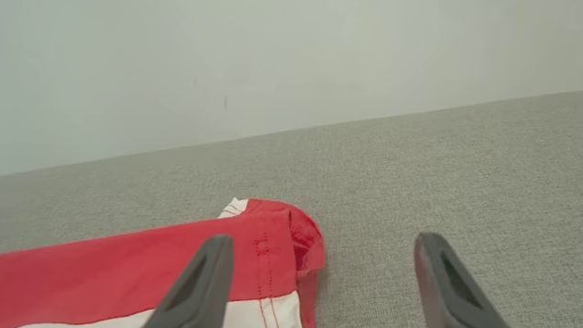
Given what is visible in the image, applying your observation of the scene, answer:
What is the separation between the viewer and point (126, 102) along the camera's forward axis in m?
0.707

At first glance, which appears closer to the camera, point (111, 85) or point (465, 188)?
point (465, 188)

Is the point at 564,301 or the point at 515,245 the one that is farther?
the point at 515,245

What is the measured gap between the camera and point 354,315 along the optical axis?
229mm

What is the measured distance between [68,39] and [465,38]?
540 millimetres

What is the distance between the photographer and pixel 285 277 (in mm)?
216

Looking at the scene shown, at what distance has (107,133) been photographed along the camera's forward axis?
0.727 meters

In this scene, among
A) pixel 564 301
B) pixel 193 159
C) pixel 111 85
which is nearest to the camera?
pixel 564 301

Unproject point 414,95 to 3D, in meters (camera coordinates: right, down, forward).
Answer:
(0.178, -0.098, 0.668)

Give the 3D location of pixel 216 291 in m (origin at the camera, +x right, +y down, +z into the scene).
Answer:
(-0.016, 0.027, 0.096)

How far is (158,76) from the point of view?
689mm

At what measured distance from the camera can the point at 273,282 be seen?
0.215 m

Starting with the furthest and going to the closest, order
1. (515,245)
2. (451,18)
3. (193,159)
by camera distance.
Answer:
(451,18) → (193,159) → (515,245)

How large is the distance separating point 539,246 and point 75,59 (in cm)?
65.0

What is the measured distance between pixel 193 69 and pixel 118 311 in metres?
0.511

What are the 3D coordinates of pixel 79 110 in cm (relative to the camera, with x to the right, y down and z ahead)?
(-30.7, -7.4, 71.7)

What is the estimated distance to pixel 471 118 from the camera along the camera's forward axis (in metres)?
0.450

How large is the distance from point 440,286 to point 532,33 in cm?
64.7

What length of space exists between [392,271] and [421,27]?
468 mm

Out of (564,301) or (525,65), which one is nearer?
(564,301)

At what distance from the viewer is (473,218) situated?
28.4cm

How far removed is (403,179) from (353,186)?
39 mm

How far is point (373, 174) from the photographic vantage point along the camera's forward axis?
358 mm
